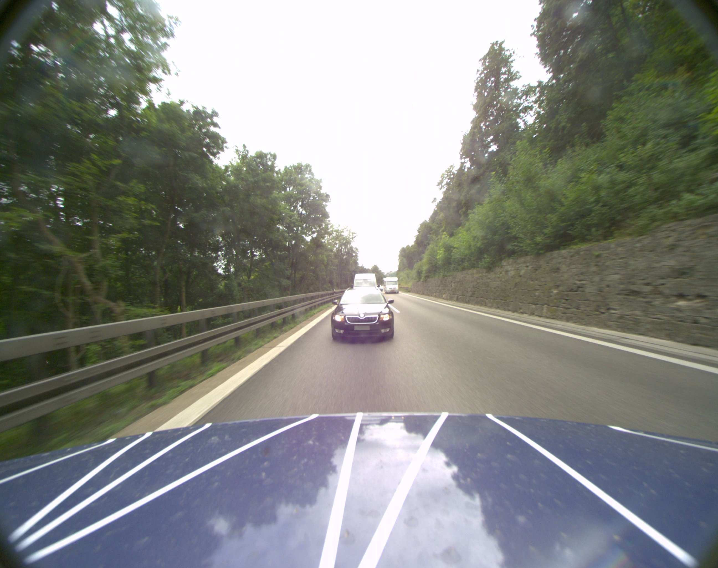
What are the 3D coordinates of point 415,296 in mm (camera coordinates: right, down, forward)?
(6300, 1137, 28548)

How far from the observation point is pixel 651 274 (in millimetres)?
6221

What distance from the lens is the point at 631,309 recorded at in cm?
647

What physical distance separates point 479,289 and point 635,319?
9.07 metres

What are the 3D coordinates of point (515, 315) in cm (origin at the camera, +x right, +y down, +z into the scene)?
(693, 126, 1127)

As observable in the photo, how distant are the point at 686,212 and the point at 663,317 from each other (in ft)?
7.95

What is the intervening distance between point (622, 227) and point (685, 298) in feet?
11.3

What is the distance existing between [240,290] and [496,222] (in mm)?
15937

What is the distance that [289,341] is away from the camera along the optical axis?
7.74m

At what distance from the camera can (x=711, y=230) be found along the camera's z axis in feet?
17.5

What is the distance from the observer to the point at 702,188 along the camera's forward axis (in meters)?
6.01

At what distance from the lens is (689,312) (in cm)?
537

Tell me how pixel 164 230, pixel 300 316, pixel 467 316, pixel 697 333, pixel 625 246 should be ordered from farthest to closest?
pixel 300 316 > pixel 467 316 > pixel 164 230 > pixel 625 246 > pixel 697 333

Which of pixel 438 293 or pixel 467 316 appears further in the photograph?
pixel 438 293

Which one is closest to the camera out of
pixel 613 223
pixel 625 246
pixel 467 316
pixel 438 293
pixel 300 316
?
pixel 625 246

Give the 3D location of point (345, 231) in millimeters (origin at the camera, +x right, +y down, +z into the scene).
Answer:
(-3634, -13675, 62448)

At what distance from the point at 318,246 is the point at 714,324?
3258 cm

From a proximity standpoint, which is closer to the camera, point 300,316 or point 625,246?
point 625,246

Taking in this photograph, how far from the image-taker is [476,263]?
1713cm

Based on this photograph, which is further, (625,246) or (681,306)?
(625,246)

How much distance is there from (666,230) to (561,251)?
379 centimetres

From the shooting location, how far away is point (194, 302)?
1816cm

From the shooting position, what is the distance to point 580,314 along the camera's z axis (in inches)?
314
